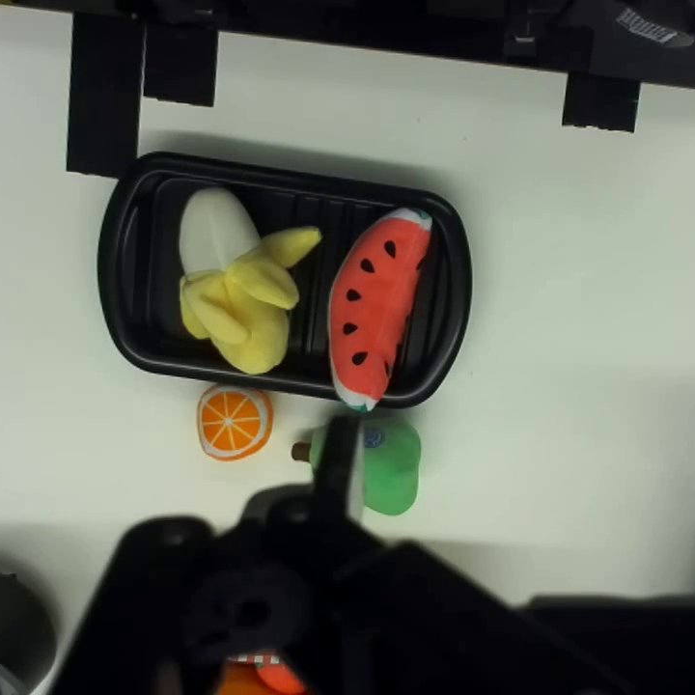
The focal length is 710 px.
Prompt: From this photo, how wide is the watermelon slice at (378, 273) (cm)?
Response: 5.3 cm or so.

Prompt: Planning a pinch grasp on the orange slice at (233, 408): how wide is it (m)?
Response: I'd put it at 0.052 m.

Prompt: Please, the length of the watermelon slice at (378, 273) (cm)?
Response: I make the watermelon slice at (378, 273) about 13.0 cm.

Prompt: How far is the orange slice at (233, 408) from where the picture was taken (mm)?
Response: Estimated at 499 mm.

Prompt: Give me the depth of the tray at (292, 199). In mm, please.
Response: Its depth is about 500 mm.

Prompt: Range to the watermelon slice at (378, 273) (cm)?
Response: It's about 46.3 cm away.

